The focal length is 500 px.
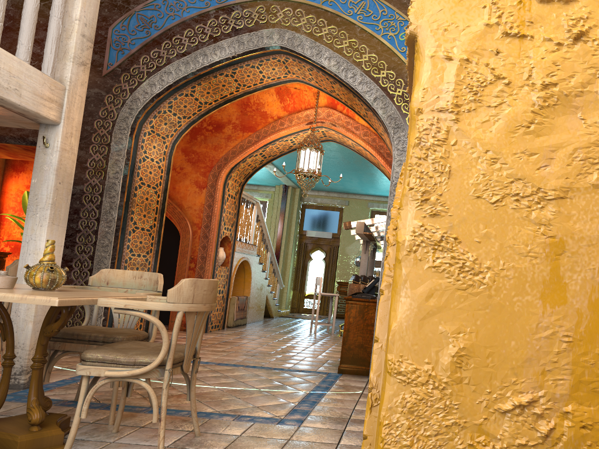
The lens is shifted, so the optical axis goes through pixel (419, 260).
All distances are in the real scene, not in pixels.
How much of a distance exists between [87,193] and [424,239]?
292 inches

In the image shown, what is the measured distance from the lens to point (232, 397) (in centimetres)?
493

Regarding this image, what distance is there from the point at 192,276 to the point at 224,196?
1.73m

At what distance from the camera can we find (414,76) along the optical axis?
1.02m

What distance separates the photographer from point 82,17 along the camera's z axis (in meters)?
4.80

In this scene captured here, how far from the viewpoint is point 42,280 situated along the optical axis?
3.21m

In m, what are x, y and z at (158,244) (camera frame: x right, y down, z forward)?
(-4.09, -0.24, 7.79)

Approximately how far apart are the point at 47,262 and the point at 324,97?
290 inches

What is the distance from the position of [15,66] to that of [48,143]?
0.76m

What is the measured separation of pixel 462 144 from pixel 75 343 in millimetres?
4009

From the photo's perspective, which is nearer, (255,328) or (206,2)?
(206,2)

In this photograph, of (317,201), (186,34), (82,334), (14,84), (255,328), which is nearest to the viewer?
(82,334)

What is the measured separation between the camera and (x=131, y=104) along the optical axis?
6752 millimetres

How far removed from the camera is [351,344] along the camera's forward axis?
22.3 ft

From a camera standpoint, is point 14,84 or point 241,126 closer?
point 14,84

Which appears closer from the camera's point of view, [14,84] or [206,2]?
[14,84]

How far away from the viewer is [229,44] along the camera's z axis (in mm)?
6807

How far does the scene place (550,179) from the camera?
3.20ft

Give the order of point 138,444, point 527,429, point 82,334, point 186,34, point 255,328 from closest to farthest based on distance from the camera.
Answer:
point 527,429 → point 138,444 → point 82,334 → point 186,34 → point 255,328

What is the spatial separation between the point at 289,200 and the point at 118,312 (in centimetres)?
1469

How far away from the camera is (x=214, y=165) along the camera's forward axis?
10.0m

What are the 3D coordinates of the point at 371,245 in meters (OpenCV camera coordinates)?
(-1.33, -0.41, 13.73)

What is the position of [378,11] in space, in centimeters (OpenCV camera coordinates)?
(-64, -347, 697)
